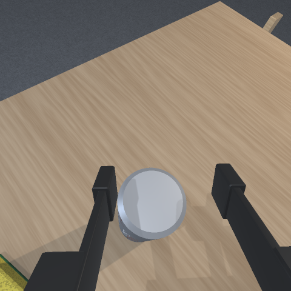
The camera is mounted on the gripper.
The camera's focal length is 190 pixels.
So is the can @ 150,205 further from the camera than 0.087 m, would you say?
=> Yes
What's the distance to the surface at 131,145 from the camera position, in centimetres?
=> I'd estimate 31.3 cm.
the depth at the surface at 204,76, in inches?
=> Maybe 16.0 in.
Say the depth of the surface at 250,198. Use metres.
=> Close to 0.294 m.
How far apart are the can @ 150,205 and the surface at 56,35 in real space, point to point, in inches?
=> Close to 79.5 in.
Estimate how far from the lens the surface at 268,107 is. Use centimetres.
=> Looks like 38.6 cm.
